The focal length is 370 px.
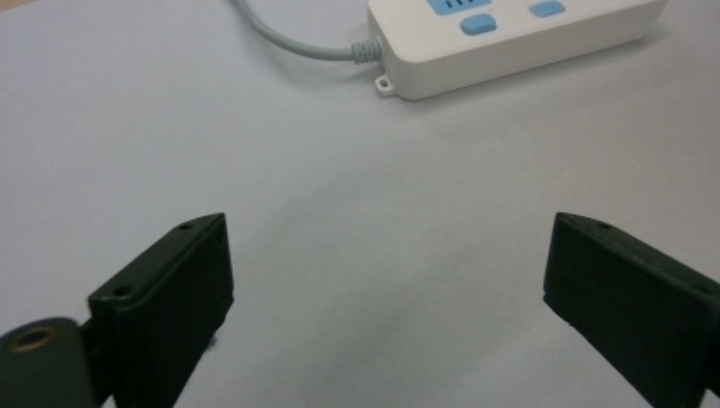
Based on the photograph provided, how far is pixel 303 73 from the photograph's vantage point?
0.779ft

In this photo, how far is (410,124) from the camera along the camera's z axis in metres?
0.208

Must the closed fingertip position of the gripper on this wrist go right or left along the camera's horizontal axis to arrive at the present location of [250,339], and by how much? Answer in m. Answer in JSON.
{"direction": "left", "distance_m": 0.056}

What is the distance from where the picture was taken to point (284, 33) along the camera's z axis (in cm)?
25.9

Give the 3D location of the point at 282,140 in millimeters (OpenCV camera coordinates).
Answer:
(-44, -36, 210)

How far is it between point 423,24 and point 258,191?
13.0 cm

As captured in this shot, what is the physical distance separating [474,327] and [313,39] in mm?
209

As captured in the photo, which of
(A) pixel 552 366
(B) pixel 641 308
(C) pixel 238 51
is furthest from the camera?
(C) pixel 238 51

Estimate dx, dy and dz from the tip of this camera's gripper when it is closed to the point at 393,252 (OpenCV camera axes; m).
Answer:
(0.005, 0.014, 0.054)

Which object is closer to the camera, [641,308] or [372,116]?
[641,308]

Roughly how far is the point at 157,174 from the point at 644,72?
0.948ft

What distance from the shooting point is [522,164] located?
0.188 metres

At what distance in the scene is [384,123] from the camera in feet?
0.691

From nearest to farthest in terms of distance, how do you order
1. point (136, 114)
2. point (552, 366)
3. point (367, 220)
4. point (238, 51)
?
point (552, 366), point (367, 220), point (136, 114), point (238, 51)

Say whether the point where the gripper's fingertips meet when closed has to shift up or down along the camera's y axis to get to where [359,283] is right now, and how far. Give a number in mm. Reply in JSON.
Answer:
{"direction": "down", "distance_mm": 27}

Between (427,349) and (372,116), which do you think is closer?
(427,349)

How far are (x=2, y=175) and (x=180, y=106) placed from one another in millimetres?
106

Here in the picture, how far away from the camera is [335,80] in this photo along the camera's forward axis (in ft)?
0.760

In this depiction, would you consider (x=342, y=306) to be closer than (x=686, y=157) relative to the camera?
Yes

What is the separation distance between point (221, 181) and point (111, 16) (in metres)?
0.202

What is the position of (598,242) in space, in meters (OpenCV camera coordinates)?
(0.050, 0.008, 0.077)

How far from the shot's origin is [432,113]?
211 millimetres

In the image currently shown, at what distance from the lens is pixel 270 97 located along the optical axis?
0.228m

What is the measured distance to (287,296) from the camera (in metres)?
0.162

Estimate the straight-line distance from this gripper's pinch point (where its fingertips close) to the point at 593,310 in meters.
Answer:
0.056

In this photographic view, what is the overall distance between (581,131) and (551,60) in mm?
49

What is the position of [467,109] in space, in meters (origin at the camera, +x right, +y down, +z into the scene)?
(0.062, -0.054, 0.210)
